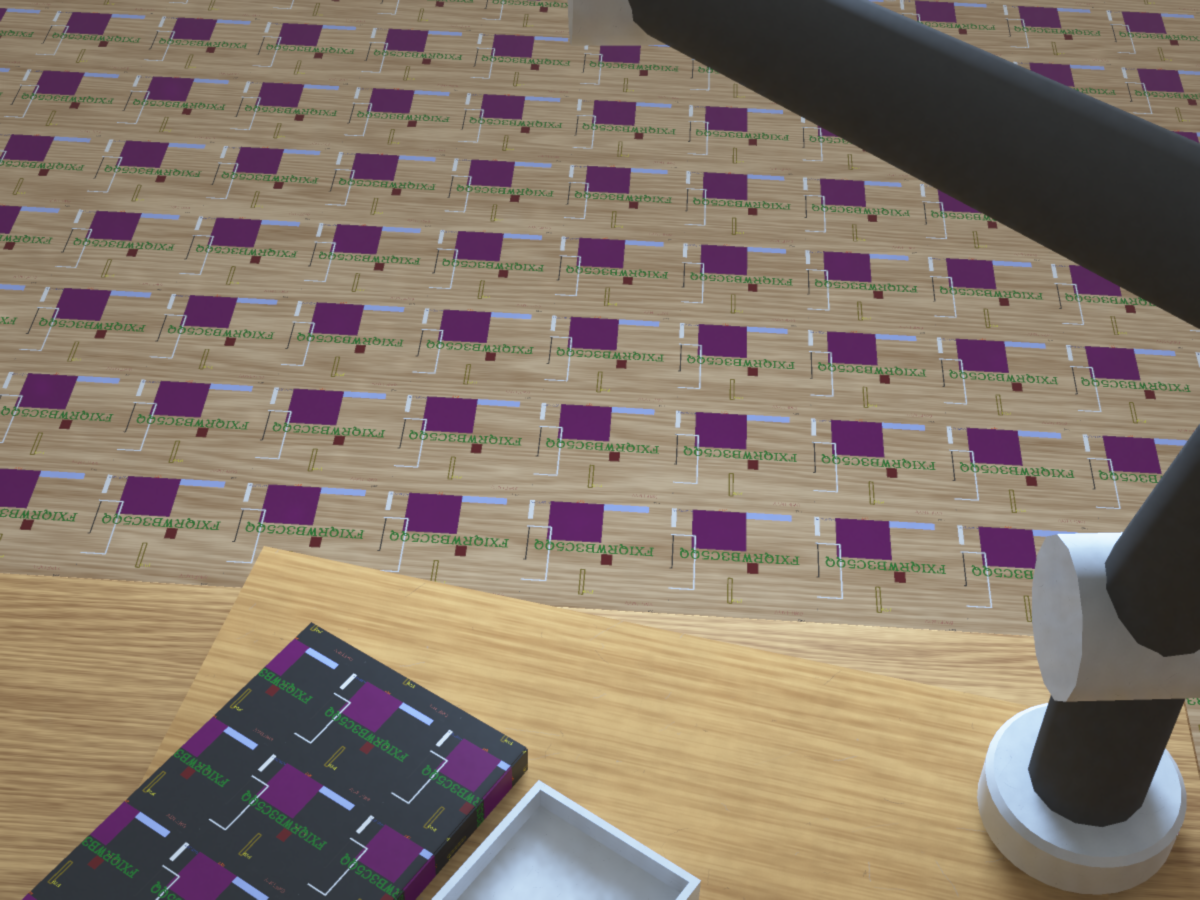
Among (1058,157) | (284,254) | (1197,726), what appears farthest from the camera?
(284,254)

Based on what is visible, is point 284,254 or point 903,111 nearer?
point 903,111

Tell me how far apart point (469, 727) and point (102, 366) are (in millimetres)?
1674

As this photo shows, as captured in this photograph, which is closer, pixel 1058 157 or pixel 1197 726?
pixel 1058 157

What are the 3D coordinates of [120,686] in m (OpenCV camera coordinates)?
(-0.289, 0.143, 1.099)

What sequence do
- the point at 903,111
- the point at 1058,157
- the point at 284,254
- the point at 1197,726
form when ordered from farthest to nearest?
the point at 284,254
the point at 1197,726
the point at 903,111
the point at 1058,157

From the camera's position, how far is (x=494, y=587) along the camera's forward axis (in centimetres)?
230.6

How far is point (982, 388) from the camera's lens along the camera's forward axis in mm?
2593

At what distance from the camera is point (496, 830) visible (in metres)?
1.010

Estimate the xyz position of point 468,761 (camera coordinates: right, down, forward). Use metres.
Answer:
(-0.075, 0.178, 1.040)

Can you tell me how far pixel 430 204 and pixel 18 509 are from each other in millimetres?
833

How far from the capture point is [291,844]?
3.273 feet

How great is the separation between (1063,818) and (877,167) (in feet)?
6.823

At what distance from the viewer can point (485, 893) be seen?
999 millimetres

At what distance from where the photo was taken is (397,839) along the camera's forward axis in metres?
1.002

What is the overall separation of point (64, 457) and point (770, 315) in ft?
3.361

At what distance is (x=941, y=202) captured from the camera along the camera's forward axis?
2.903 m

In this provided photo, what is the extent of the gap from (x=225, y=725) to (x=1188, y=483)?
56.2 centimetres

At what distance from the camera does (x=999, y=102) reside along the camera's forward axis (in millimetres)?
796

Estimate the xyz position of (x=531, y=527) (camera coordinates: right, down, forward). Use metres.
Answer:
(-0.089, 0.101, 2.381)

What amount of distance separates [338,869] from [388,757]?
0.077 m

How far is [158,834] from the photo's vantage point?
1000 mm

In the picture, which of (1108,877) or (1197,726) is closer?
(1108,877)
